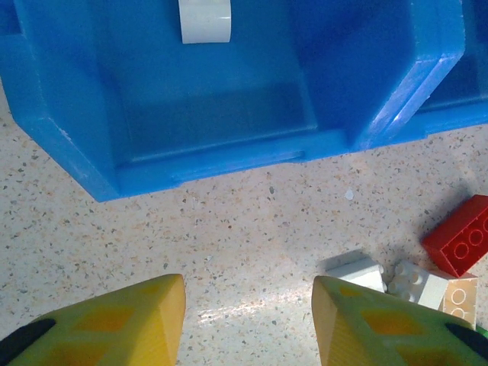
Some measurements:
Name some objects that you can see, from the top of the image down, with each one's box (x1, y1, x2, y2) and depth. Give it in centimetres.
blue plastic bin: [0, 0, 483, 201], 18.1 cm
white plastic cylinder: [178, 0, 231, 43], 18.5 cm
red toy brick: [422, 195, 488, 278], 23.0 cm
white toy brick: [327, 258, 386, 292], 22.5 cm
white toy brick: [388, 261, 448, 310], 22.4 cm
white plastic cylinder: [394, 263, 407, 275], 23.8 cm
white toy brick: [434, 271, 478, 329], 23.6 cm
white plastic cylinder: [410, 271, 423, 284], 22.1 cm
white plastic cylinder: [387, 282, 404, 294], 23.8 cm

